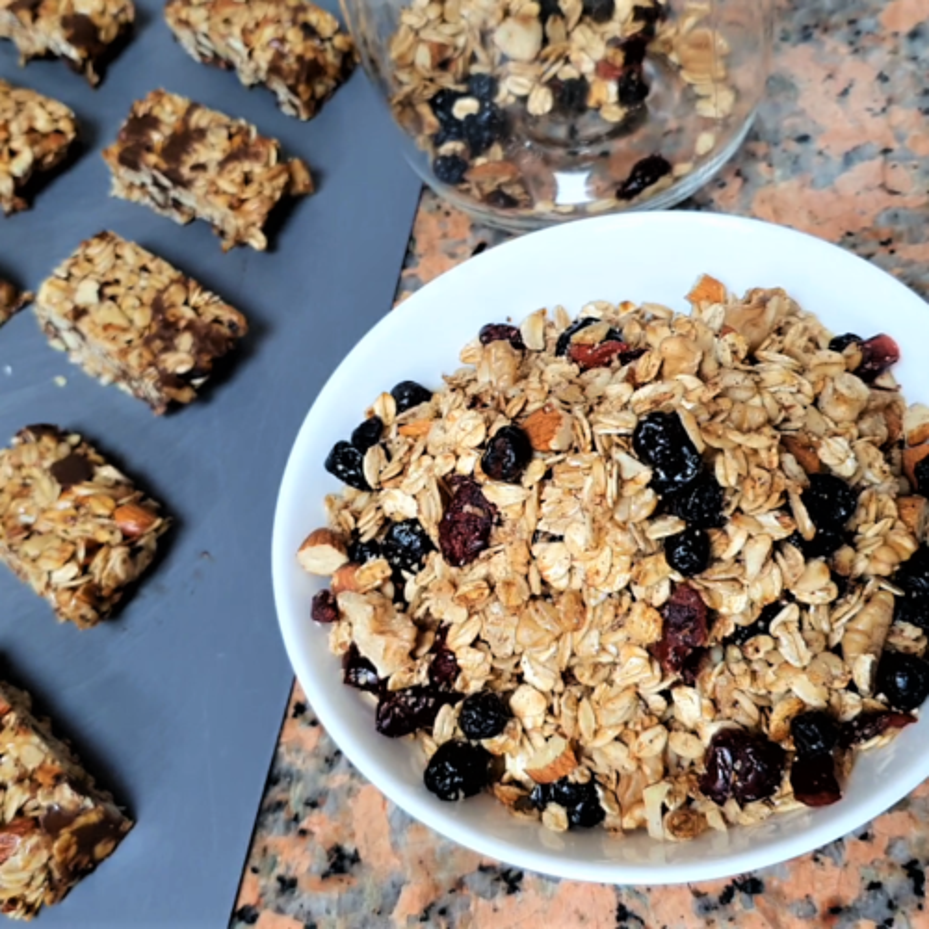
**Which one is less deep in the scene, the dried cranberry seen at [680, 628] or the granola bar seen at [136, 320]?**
The dried cranberry.

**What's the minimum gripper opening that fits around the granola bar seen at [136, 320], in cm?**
3.2 cm.

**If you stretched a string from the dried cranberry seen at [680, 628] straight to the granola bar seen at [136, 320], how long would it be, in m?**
0.176 m.

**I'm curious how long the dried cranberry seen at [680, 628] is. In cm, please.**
1.5 cm.

